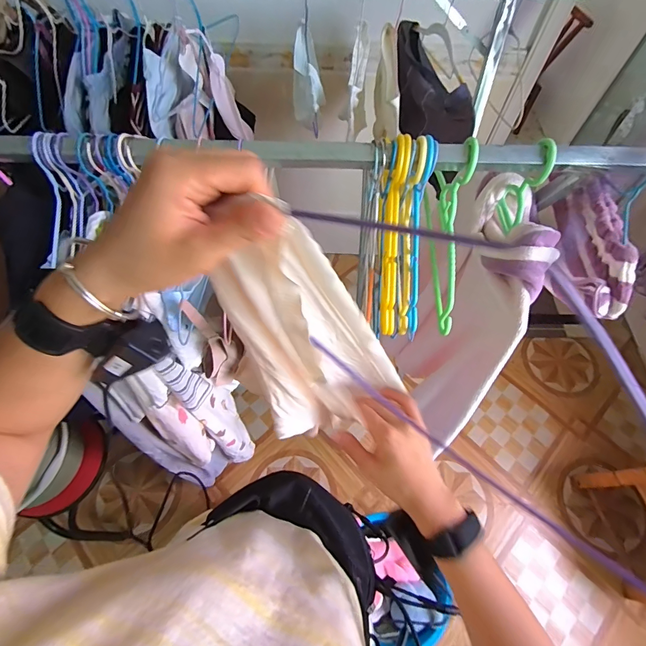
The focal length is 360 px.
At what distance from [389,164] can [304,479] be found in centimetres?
45.8

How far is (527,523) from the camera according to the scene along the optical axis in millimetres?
1284

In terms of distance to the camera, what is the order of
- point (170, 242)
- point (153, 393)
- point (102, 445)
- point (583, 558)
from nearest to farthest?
point (170, 242), point (153, 393), point (102, 445), point (583, 558)

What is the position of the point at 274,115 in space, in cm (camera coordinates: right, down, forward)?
(-16.9, -73.1, 127.3)

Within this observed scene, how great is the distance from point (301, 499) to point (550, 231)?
1.711 ft

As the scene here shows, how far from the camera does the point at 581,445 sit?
1519 millimetres

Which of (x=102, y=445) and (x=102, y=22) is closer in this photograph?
(x=102, y=22)

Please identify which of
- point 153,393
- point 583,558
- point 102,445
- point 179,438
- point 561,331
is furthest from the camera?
point 561,331

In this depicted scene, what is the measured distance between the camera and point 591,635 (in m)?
1.148

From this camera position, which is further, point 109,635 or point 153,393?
point 153,393

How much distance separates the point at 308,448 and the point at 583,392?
1187mm

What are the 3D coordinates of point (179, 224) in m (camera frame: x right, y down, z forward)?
(-0.077, -0.053, 0.195)

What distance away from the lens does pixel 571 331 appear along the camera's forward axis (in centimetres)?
164.2

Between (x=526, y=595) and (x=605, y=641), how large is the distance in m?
0.245

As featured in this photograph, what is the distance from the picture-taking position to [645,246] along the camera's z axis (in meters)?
1.622

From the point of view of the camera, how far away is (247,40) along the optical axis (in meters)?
1.066

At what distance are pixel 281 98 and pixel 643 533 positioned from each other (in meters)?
2.008

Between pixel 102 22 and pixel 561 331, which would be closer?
pixel 102 22

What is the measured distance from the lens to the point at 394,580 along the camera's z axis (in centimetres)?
100.0

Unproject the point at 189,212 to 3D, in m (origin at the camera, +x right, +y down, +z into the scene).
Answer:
(-0.072, -0.060, 0.196)

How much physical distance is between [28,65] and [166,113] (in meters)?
0.292

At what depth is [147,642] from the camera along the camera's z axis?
205 mm

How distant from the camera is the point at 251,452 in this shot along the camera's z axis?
1290mm
